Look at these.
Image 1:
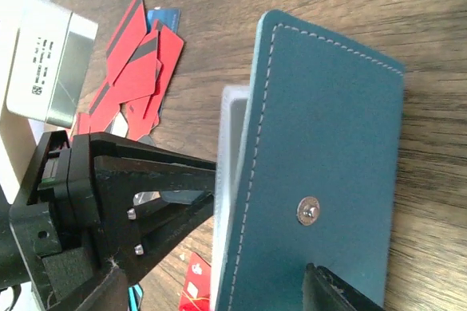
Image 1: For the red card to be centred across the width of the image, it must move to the right.
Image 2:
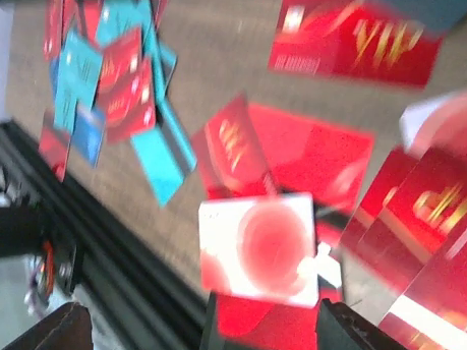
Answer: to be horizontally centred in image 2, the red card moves right.
